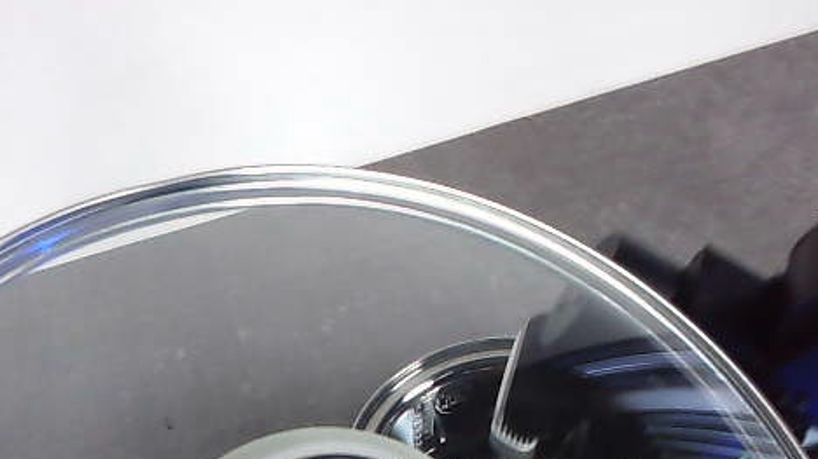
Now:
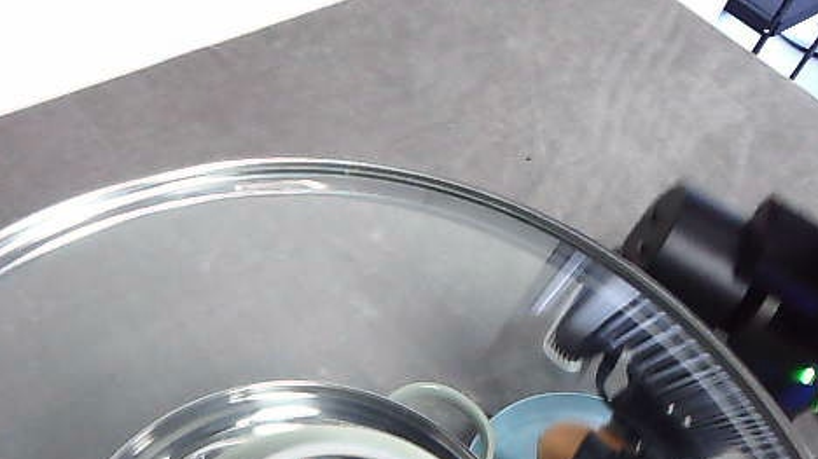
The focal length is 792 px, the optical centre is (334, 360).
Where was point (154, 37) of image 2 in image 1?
[482, 109]
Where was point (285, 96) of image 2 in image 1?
[587, 154]
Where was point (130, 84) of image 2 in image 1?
[458, 145]
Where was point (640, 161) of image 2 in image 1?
out of view
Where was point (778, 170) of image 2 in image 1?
out of view
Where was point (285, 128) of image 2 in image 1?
[582, 178]
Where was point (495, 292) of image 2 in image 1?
hidden
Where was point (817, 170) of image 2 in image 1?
out of view
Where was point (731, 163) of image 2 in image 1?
out of view
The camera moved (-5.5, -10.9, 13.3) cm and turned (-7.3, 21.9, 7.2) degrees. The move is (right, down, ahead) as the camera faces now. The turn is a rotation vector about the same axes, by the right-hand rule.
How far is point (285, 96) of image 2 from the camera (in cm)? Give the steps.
Match in image 1: (587, 154)
Lens distortion: small
Without the rotation = (587, 154) rotated by (7.3, -21.9, -7.2) degrees = (246, 40)
Disparity in y = 40 − 96 = -56 px
Pixels from centre = 40 − 360 = -320 px
Depth = (focal length × move down − pixels from centre × move ahead) / disparity = (792 × (-10.9) − (-320) × 13.3) / (-56) = (-8632.8 − (-4256)) / (-56) = -4376.8 / (-56) = 78.2 cm
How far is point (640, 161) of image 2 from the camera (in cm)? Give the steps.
Match in image 1: out of view, so can't triangulate
Depth by eye ≈ 79.4 cm
